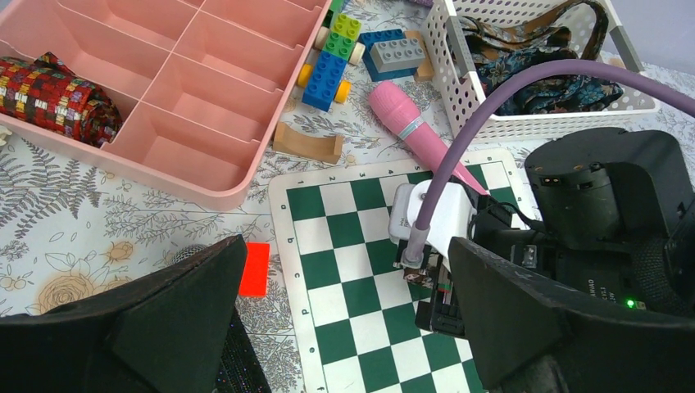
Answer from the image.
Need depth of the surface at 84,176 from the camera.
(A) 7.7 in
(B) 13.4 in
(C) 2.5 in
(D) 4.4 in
B

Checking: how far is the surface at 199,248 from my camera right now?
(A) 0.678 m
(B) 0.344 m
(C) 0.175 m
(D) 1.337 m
B

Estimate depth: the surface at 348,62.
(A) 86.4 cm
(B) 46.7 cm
B

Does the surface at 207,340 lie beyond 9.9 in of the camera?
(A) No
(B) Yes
A

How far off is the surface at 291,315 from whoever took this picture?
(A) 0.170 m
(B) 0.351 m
B

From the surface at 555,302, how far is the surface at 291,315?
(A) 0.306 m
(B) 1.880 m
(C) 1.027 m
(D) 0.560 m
A

